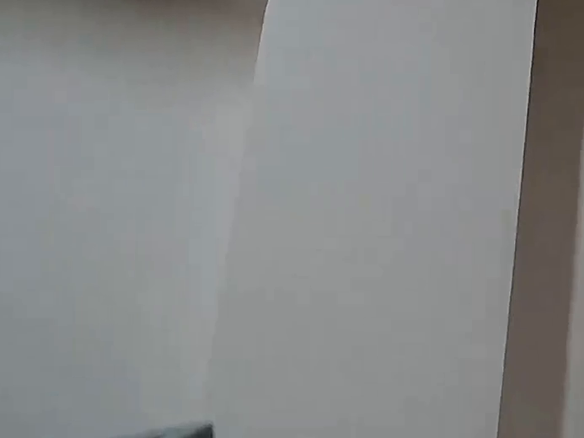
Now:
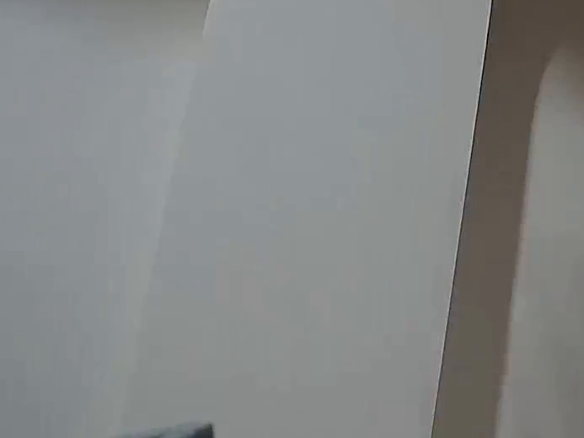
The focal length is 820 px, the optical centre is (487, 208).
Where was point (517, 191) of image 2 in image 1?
[570, 220]
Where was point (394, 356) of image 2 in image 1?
[454, 393]
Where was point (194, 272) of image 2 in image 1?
[255, 318]
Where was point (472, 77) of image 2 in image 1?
[518, 111]
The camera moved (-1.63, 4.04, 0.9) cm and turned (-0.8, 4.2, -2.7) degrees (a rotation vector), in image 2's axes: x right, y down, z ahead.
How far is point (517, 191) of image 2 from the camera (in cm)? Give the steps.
Match in image 1: (570, 220)
Lens distortion: small
Corrected for the turn = (570, 220) rotated by (0.8, -4.2, 2.7) degrees = (509, 211)
Shift in y = 211 - 191 = 20 px
Pixels from centre = 211 - 208 = 3 px
Depth = (focal length * move down - pixels from centre * move ahead) / shift = (820 * 4.04 - 3 * 0.9) / 20 = (3312.8 - 2.7) / 20 = 3310.1 / 20 = 165.5 cm
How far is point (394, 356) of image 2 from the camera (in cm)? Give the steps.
Match in image 1: (454, 393)
Lens distortion: small
Corrected for the turn = (454, 393) rotated by (0.8, -4.2, 2.7) degrees = (385, 379)
Shift in y = 379 - 356 = 23 px
Pixels from centre = 379 - 208 = 171 px
Depth = (focal length * move down - pixels from centre * move ahead) / shift = (820 * 4.04 - 171 * 0.9) / 23 = (3312.8 - 153.9) / 23 = 3158.9 / 23 = 137.3 cm
